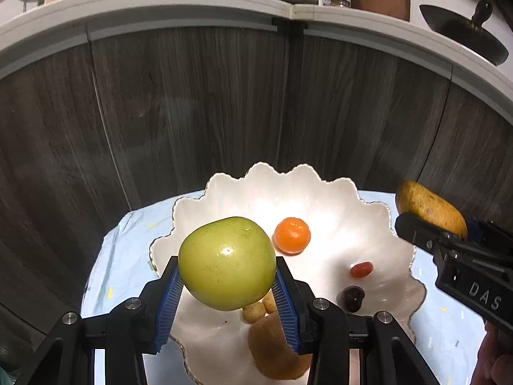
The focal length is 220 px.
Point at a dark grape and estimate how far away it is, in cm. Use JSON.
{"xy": [353, 296], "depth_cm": 19.1}
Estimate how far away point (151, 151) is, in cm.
37.1
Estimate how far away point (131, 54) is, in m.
0.252
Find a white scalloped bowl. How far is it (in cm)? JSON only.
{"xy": [351, 230], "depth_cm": 26.1}
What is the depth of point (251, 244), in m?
0.093
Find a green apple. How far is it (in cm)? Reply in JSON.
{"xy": [228, 258], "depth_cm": 8.8}
